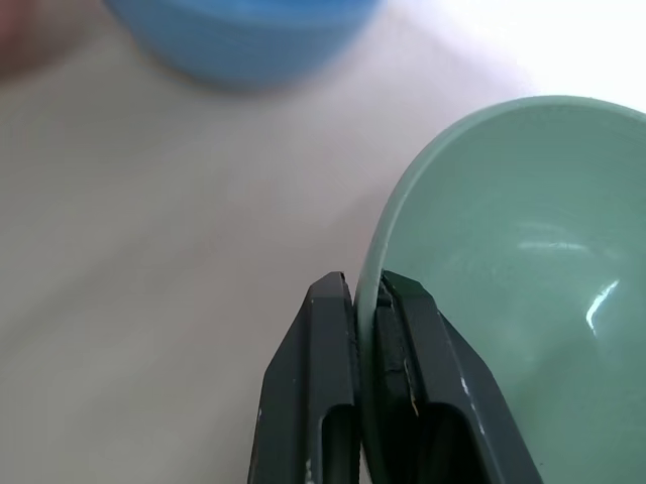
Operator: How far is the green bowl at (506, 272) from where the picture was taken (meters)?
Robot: The depth of the green bowl at (506, 272) is 0.128 m.
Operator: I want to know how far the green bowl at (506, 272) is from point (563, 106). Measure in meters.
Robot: Measured point to point, the green bowl at (506, 272) and point (563, 106) are 0.052 m apart.
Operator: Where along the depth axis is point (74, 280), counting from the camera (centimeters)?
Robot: In this image, the depth of point (74, 280) is roughly 13.9 cm.
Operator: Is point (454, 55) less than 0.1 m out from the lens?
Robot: no
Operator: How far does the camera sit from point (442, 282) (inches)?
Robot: The camera sees point (442, 282) at a depth of 4.8 in.
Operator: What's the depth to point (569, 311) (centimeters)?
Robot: Along the camera's viewing axis, point (569, 311) is 13.0 cm out.
